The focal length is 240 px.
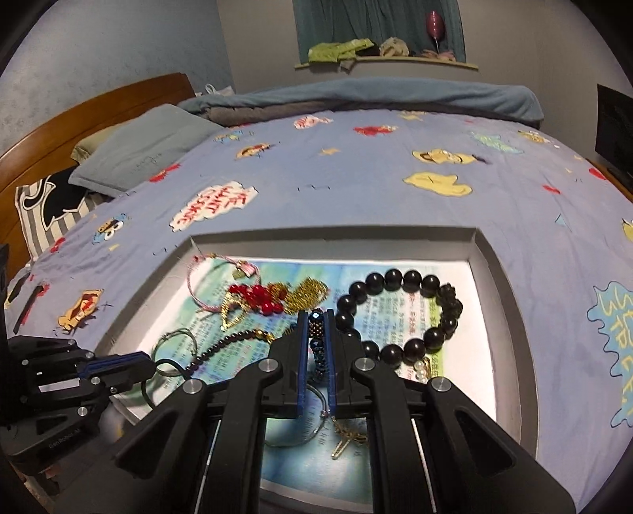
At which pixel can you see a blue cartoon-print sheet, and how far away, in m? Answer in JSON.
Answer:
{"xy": [356, 189], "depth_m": 0.324}

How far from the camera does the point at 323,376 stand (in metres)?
0.133

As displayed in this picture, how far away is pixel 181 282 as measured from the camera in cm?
23.8

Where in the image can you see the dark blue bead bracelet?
[317,336]

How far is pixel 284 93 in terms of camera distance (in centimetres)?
94.8

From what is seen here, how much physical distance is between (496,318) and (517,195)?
25.1 centimetres

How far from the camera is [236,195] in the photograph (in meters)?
0.395

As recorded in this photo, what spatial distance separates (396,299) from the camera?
170 mm

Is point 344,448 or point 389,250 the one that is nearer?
point 344,448

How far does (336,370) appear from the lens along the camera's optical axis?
0.258 feet

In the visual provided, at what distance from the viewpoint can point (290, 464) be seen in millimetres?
95

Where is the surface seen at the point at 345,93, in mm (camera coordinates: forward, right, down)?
(867, 140, -713)

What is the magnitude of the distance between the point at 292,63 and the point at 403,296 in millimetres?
2329

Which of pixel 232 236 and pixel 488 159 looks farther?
pixel 488 159

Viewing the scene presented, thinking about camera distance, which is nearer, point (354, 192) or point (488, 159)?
point (354, 192)

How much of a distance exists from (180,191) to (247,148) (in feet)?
0.850

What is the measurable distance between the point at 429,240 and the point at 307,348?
142mm

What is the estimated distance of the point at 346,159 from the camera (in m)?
0.431

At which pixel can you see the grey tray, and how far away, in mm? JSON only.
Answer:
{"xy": [510, 300], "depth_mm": 109}

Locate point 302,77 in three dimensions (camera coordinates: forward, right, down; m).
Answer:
(1.738, -0.099, -1.625)
